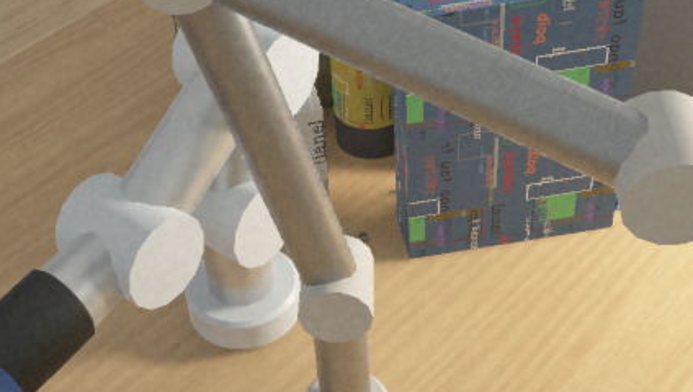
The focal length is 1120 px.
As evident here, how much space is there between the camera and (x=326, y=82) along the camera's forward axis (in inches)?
46.99

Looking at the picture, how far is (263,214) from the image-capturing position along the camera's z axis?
89.0cm

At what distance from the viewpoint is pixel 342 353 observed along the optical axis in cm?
81.4

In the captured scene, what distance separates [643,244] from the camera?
3.422 ft

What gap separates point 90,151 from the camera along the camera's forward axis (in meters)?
1.184

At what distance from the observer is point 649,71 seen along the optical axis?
3.683 feet

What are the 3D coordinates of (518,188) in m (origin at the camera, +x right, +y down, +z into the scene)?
(0.151, -0.007, 1.006)

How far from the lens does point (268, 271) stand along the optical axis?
3.135 ft

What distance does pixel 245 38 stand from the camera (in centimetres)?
64.2

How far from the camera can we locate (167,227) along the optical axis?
80.7 cm
